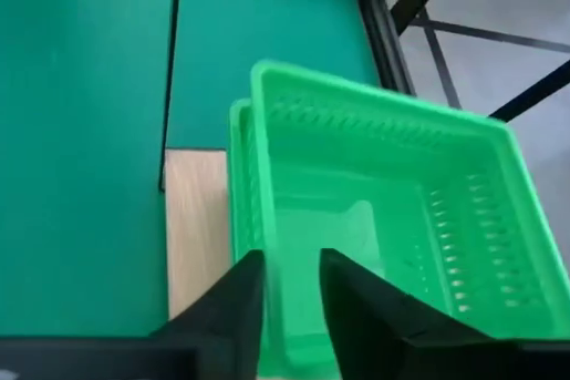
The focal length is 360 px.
You're trying to reach the green basket seen at (381, 176). Move left or right?

right

Find the depth of the green basket seen at (381, 176). A rough figure will do. Write numbers in words.

two hundred twenty-seven millimetres

